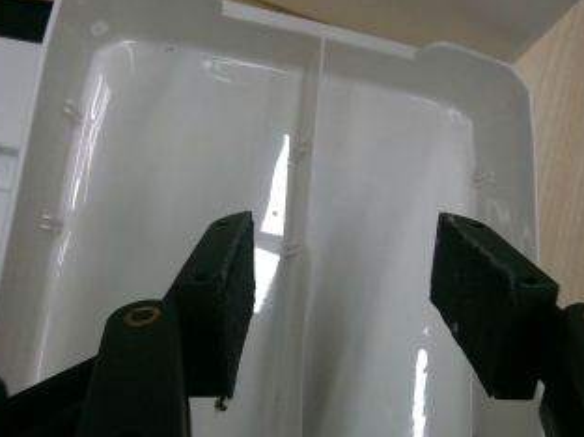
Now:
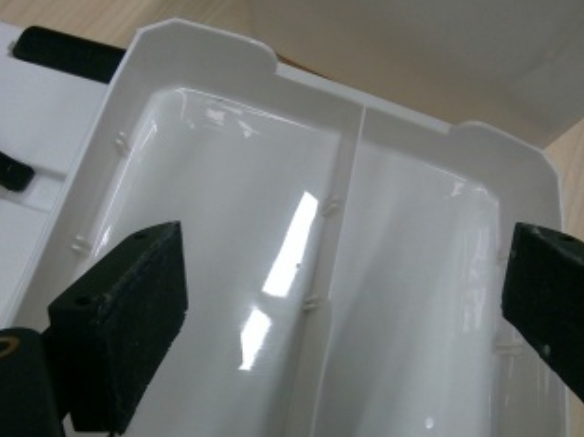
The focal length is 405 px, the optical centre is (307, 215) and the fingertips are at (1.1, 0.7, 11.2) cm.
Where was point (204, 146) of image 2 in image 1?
[161, 102]
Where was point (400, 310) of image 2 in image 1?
[379, 244]
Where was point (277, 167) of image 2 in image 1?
[240, 115]
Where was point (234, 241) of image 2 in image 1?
[207, 198]
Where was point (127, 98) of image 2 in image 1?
[67, 60]
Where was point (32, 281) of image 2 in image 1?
[8, 265]
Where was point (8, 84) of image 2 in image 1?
out of view
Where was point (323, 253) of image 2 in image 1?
[297, 199]
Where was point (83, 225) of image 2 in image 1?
[48, 203]
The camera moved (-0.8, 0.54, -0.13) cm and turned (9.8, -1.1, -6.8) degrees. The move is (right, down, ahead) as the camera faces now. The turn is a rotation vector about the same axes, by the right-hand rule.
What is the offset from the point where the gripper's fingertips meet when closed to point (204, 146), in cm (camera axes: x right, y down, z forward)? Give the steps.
In image 1: (161, 102)
Lens distortion: small
Without the rotation = (161, 102) rotated by (-9.8, 1.1, 6.8) degrees = (184, 159)
Parallax in x = 184 - 204 = -20 px
Pixels from centre = 184 - 307 = -123 px
Depth = (focal length · move right - pixels from centre · move ahead) / parallax = (405 · (-0.8) - (-123) · (-0.13)) / (-20) = (-324 - 15.99) / (-20) = -339.99 / (-20) = 17.0 cm
Right of the camera = (x - centre x) · depth / focal length = (204 - 307) · 17.0 / 405 = -4.3 cm
Down from the camera = (y - centre y) · depth / focal length = (146 - 215) · 17.0 / 405 = -2.9 cm
From the fingertips = (right, down, depth) - fingertips = (-4.3, -2.9, 17.0) - (1.1, 0.7, 11.2) = (-5.4, -3.6, 5.8) cm
Between the fingers? no
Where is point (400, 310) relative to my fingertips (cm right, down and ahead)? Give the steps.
In image 1: (379, 244)
Lens distortion: small
Without the rotation = (379, 244) rotated by (-9.8, 1.1, 6.8) degrees = (381, 324)
Parallax in x = 381 - 400 = -19 px
Pixels from centre = 381 - 307 = 74 px
Depth = (focal length · move right - pixels from centre · move ahead) / parallax = (405 · (-0.8) - 74 · (-0.13)) / (-19) = (-324 - (-9.62)) / (-19) = -314.38 / (-19) = 16.5 cm
Right of the camera = (x - centre x) · depth / focal length = (400 - 307) · 16.5 / 405 = 3.8 cm
Down from the camera = (y - centre y) · depth / focal length = (310 - 215) · 16.5 / 405 = 3.9 cm
From the fingertips = (right, down, depth) - fingertips = (3.8, 3.9, 16.5) - (1.1, 0.7, 11.2) = (2.7, 3.2, 5.3) cm
Between the fingers? no
